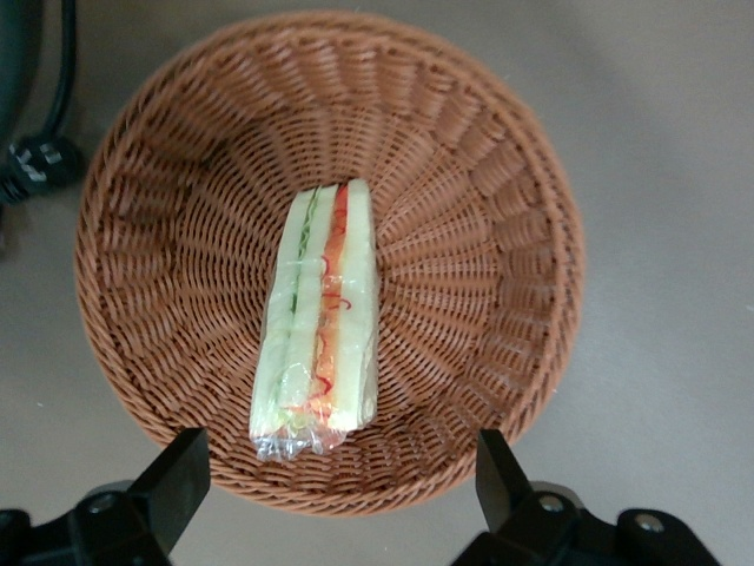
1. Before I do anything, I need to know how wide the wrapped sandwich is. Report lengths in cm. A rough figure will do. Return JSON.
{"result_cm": 6}
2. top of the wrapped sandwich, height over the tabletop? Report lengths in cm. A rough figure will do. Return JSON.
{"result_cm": 13}
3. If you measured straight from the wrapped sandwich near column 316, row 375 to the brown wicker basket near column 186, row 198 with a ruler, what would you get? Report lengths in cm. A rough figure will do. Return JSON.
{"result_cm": 17}
